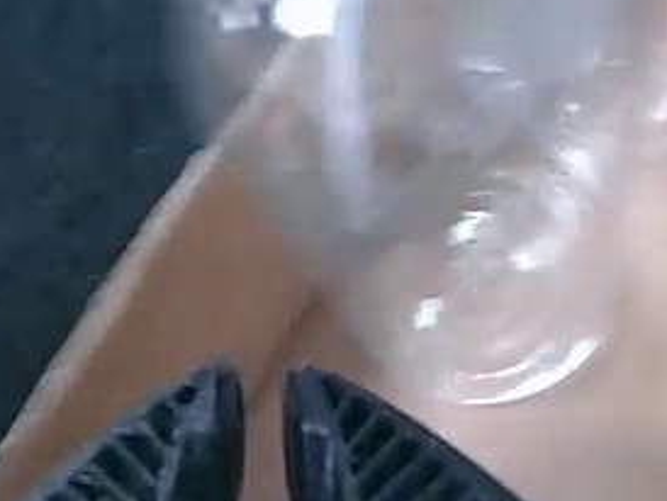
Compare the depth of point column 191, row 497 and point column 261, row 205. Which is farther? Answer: point column 261, row 205
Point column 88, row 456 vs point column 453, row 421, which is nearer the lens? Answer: point column 88, row 456
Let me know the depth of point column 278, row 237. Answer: roughly 16.7 centimeters
